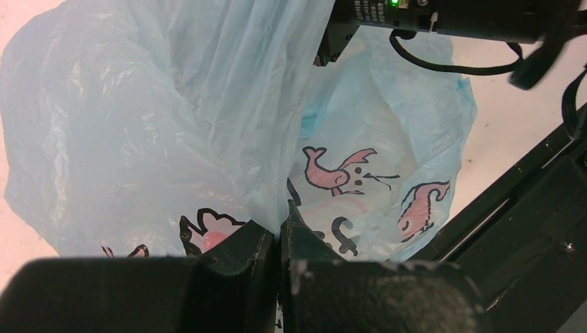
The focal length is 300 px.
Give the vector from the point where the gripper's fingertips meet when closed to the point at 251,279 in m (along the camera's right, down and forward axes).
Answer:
(-0.003, 0.005, -0.089)

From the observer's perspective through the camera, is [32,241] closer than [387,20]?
No

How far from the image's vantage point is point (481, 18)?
0.140m

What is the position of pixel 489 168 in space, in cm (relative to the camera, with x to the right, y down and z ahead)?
(23.3, -0.2, 35.1)

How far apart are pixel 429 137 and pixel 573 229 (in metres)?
0.229

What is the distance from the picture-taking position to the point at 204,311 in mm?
40

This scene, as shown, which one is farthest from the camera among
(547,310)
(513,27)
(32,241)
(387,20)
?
(547,310)

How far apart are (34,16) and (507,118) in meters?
0.537

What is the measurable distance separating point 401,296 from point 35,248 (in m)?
0.362

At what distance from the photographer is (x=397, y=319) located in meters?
0.029

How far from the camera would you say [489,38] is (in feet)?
0.482

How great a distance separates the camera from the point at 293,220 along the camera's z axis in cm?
10.9

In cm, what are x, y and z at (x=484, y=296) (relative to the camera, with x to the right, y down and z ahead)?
(21.3, 13.9, 32.8)

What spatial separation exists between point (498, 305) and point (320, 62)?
33.0 centimetres

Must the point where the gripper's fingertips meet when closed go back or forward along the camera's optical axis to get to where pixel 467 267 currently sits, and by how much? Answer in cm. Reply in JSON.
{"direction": "forward", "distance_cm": 18.0}

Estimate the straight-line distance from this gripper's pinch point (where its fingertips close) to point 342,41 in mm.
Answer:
122

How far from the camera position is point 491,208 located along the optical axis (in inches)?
13.56

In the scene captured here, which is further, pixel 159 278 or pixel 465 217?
pixel 465 217

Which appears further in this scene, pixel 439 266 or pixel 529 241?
pixel 529 241

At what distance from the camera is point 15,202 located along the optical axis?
11.16 inches

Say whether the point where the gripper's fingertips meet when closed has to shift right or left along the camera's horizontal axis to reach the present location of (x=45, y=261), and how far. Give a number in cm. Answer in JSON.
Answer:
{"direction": "left", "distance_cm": 2.2}

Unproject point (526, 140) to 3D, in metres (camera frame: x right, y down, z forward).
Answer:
(0.287, -0.037, 0.362)

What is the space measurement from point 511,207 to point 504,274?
7.7 centimetres

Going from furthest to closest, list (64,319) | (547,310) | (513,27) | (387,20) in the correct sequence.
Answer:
(547,310) > (387,20) > (513,27) > (64,319)

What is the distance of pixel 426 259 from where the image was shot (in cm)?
32.8

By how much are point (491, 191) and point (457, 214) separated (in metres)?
0.051

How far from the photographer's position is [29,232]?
28.2 cm
